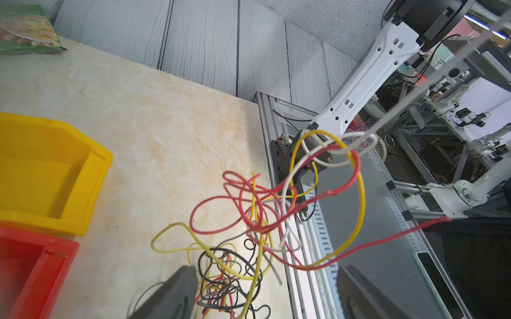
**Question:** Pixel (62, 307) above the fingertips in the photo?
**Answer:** No.

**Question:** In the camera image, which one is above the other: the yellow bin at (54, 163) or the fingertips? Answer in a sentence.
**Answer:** The yellow bin at (54, 163) appears above the fingertips in the camera image.

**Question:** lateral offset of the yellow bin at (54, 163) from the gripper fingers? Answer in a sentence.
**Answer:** I need to move sideways to line up with the yellow bin at (54, 163), and the move is 29.0 centimeters to the left.

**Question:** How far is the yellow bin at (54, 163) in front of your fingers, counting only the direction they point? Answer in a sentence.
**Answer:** Ignoring sideways offset, the yellow bin at (54, 163) is ahead of the fingertips along the approach axis by 16.4 centimeters.

